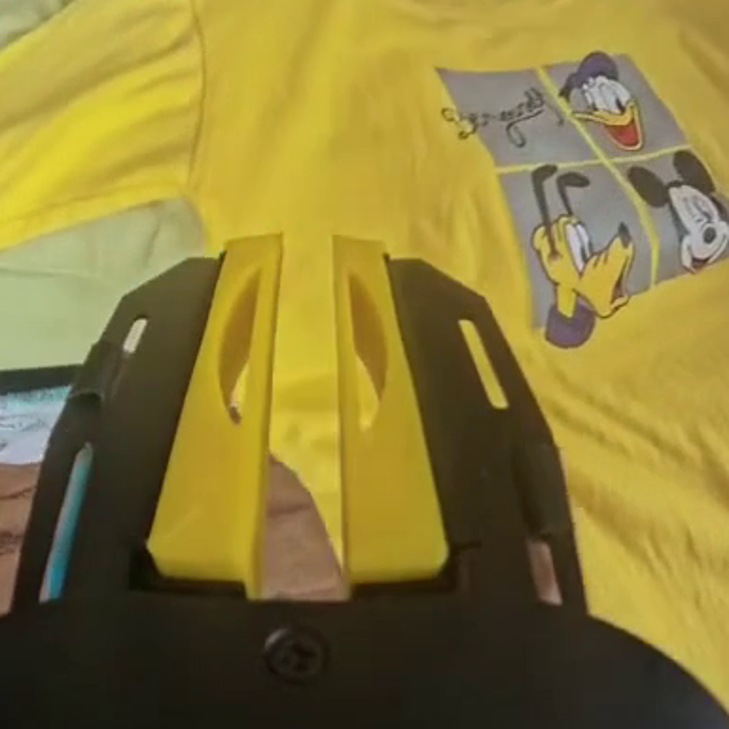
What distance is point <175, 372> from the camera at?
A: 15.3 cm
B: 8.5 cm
B: 8.5 cm

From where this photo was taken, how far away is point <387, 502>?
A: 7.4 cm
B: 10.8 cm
A: 7.4 cm

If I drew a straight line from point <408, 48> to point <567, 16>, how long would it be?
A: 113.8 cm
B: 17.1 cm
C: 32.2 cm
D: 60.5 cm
B: 17.1 cm

